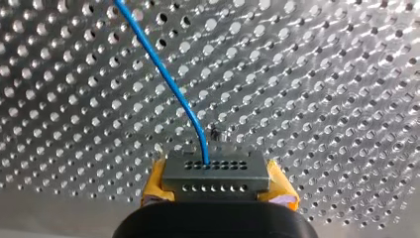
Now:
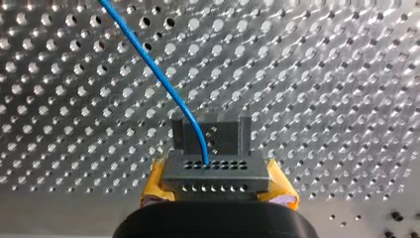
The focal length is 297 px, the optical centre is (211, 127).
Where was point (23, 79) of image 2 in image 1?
[38, 86]
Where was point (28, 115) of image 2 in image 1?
[39, 120]
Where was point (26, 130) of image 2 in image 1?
[36, 134]
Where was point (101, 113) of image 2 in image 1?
[111, 124]
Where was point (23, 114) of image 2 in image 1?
[34, 119]
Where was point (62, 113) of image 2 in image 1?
[73, 121]
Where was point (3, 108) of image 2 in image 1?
[15, 111]
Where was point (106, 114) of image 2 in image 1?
[115, 125]
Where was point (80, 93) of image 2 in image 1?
[92, 104]
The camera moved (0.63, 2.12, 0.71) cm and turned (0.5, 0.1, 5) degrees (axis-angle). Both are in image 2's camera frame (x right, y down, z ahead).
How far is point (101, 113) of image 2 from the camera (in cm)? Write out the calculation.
In image 1: (111, 124)
Lens distortion: small
With the camera's turn undone = (111, 124) rotated by (-0.5, -0.1, -5) degrees = (111, 135)
Shift in y = 135 − 113 = 22 px
Pixels from centre = 135 − 127 = 8 px
Depth = (focal length × move down − pixels from centre × move ahead) / shift = (297 × 2.12 − 8 × 0.71) / 22 = (629.64 − 5.68) / 22 = 623.96 / 22 = 28.4 cm
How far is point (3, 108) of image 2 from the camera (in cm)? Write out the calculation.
In image 1: (15, 111)
Lens distortion: small
With the camera's turn undone = (15, 111) rotated by (-0.5, -0.1, -5) degrees = (14, 131)
Shift in y = 131 − 108 = 23 px
Pixels from centre = 131 − 127 = 4 px
Depth = (focal length × move down − pixels from centre × move ahead) / shift = (297 × 2.12 − 4 × 0.71) / 23 = (629.64 − 2.84) / 23 = 626.8 / 23 = 27.3 cm
